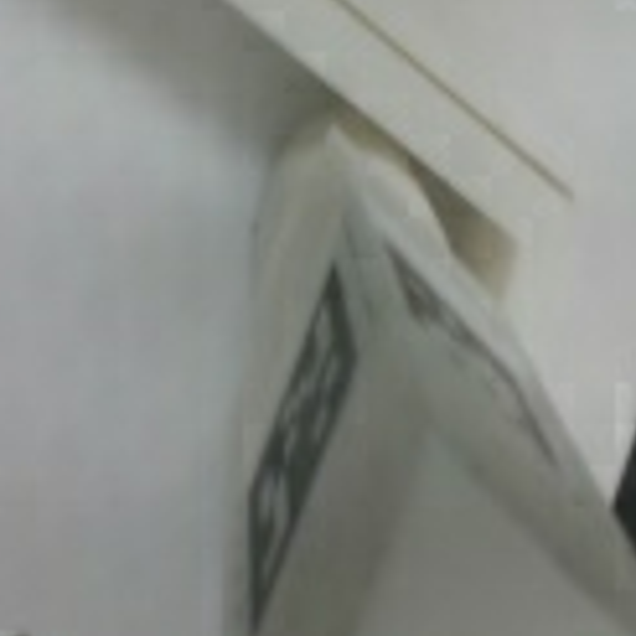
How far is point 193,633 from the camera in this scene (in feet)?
0.528

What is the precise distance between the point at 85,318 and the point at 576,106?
0.288 ft

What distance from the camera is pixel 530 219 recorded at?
0.125 metres

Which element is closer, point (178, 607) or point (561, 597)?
point (561, 597)

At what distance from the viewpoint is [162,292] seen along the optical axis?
150 mm

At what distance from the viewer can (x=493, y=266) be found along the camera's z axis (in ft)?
0.418

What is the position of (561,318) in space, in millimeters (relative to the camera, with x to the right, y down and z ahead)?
(38, 0, 128)

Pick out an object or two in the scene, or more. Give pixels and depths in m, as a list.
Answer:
- leg (421, 498): 0.062 m

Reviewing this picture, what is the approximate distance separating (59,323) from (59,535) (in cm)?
2.4

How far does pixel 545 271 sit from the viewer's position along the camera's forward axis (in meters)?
0.126

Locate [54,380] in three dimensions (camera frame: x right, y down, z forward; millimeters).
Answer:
(-48, 6, 151)

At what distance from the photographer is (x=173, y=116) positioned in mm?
145

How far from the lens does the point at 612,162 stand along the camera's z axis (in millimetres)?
124

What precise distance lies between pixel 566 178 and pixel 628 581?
0.059 metres

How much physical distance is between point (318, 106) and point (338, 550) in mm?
79

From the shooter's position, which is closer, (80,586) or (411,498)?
(411,498)

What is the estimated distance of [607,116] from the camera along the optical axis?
0.123 m
